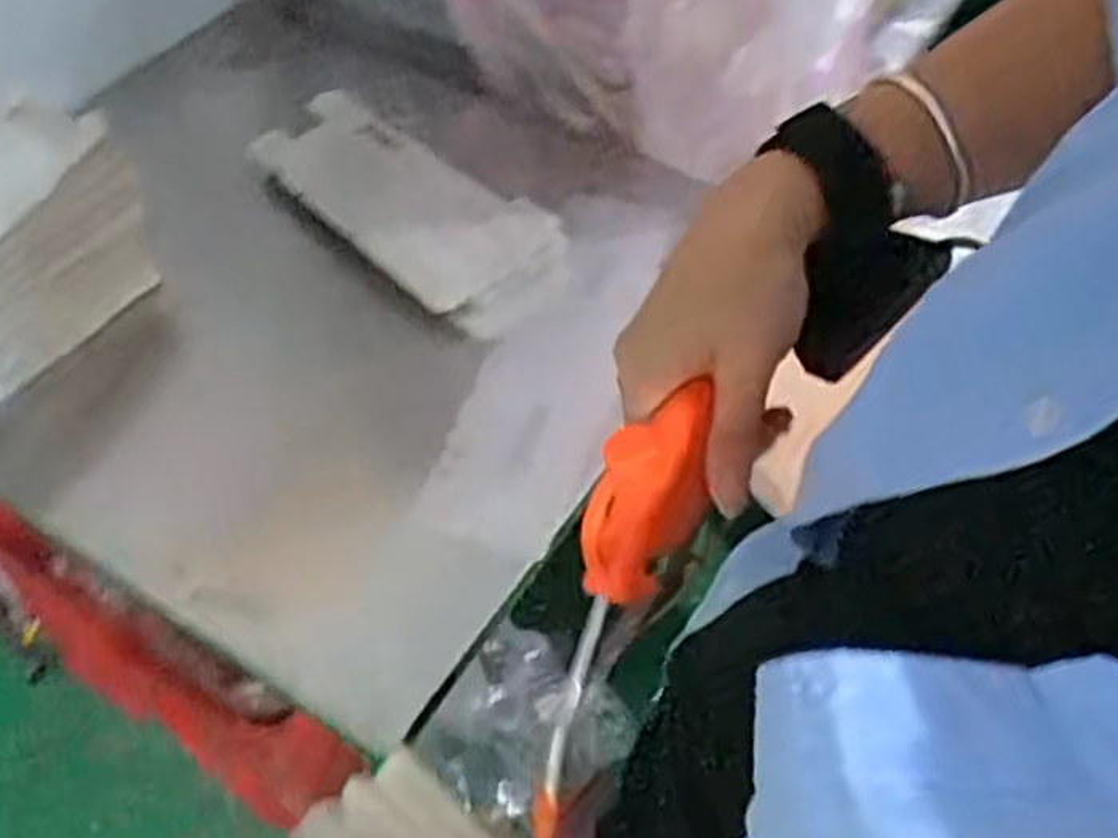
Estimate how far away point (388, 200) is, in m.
0.956
